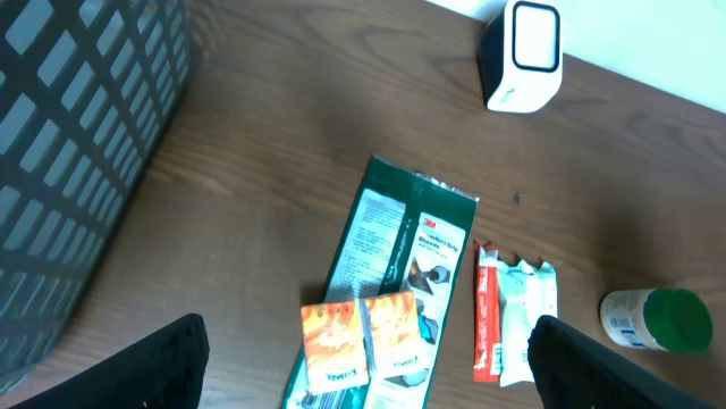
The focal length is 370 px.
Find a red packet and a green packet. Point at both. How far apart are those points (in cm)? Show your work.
Red packet: pixel (488, 358), depth ≈ 39.5 cm
Green packet: pixel (399, 253), depth ≈ 40.2 cm
Offset across the image ≈ 14.7 cm
Depth offset = 40.2 − 39.5 = 0.7 cm
Straight-line distance = √(offset across the image² + depth offset²) = √(14.7² + 0.7²) = 14.7 cm
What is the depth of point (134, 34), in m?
0.238
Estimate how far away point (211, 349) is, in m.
0.339
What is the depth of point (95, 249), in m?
0.312
